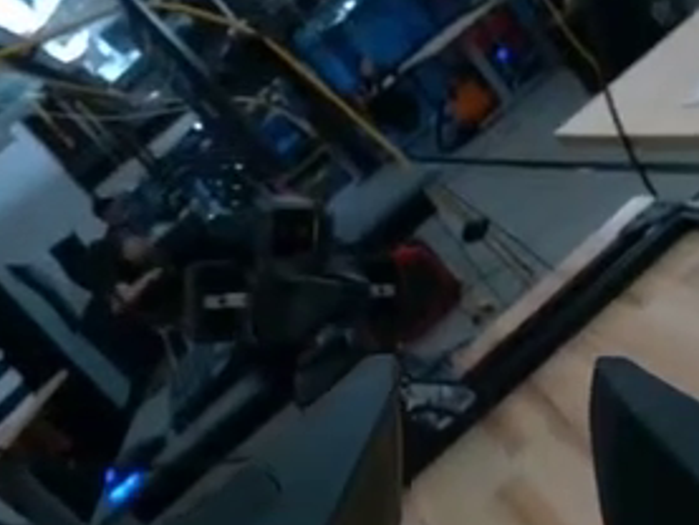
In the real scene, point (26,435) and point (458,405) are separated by 2.71 m, point to point.
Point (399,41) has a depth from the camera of 5.14 m.
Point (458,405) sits 0.82 m from the camera.
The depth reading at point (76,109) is 4.72 m.
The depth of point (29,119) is 4.74 m.
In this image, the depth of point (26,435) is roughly 3.15 m.
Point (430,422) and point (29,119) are 4.45 m apart.
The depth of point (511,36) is 5.10 m.
